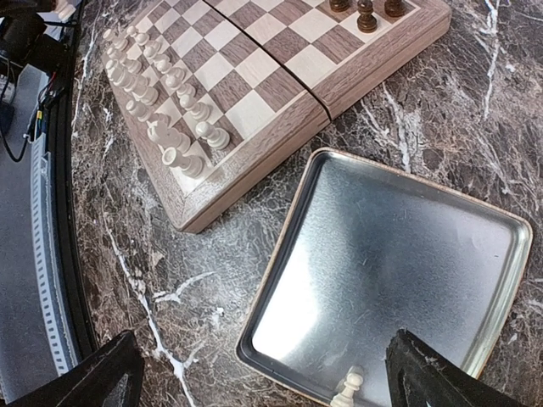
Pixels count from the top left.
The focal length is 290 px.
(1) I need to know whether the grey metal tray at (x=385, y=250) is less than 27 cm from the hand's fingertips.
A) Yes
B) No
Solution: A) Yes
(2) Still short of the board at (x=277, y=67) after the jaws advance 30 cm straight ahead?
A) Yes
B) No
Solution: B) No
(3) Fingertips to the white pawn at (x=217, y=137): how far?
A) 15.2 cm
B) 7.1 cm
Solution: A) 15.2 cm
(4) For the board at (x=277, y=67), give the up-or-down offset from the gripper's boresight in the wrist image.
A) 9.3 cm up
B) 9.3 cm down
Solution: A) 9.3 cm up
(5) My fingers vs the board at (x=277, y=67): how far apart, left to right?
Solution: 1.0 cm to the right
